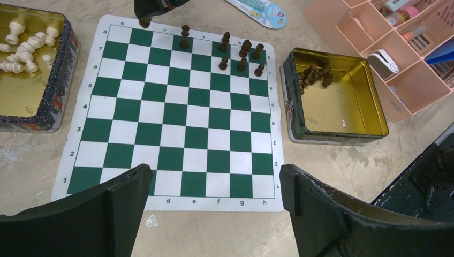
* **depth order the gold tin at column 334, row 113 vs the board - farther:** gold tin
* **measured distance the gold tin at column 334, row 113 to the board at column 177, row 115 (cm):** 31
